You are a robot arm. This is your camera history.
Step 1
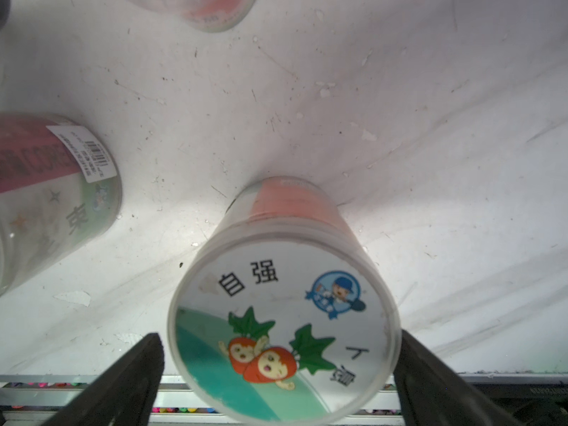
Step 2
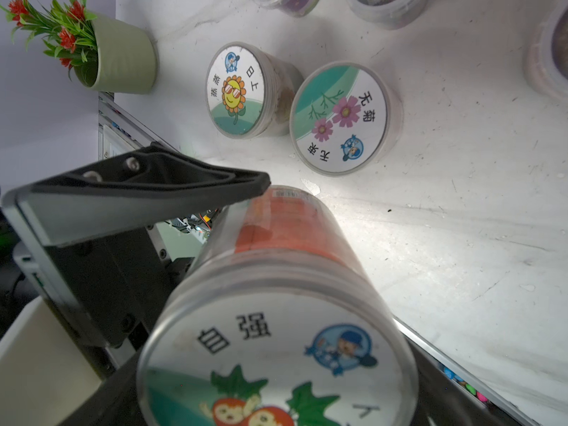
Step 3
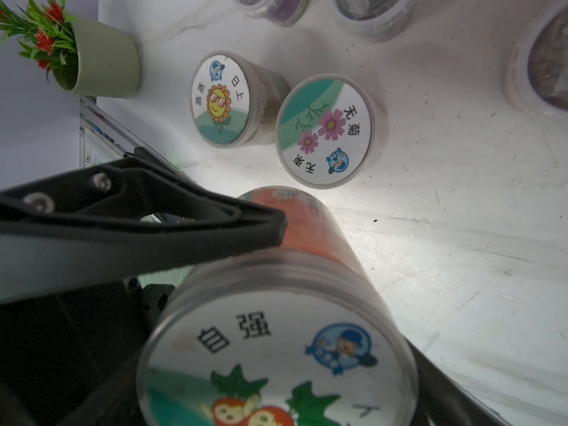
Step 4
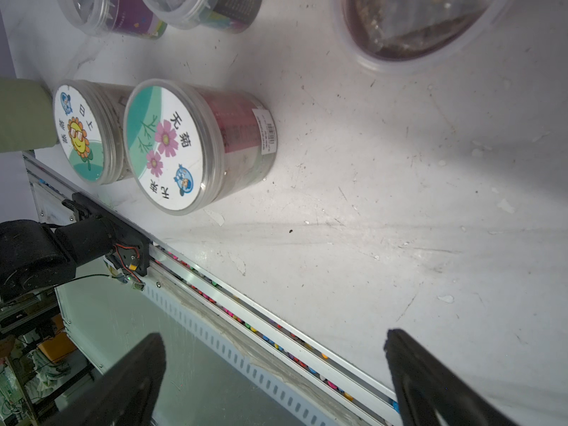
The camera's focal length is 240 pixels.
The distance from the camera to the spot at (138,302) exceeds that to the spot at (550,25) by 311 mm.
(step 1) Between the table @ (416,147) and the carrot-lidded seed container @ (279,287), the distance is 125 mm.
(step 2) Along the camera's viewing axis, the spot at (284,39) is 282 mm out.
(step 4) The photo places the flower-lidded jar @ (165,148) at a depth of 152 mm.
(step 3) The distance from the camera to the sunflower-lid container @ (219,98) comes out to 228 mm.
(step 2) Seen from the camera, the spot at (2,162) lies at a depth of 449 mm.
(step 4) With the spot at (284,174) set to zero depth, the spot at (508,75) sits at -81 mm.
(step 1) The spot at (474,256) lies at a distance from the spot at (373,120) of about 115 mm.
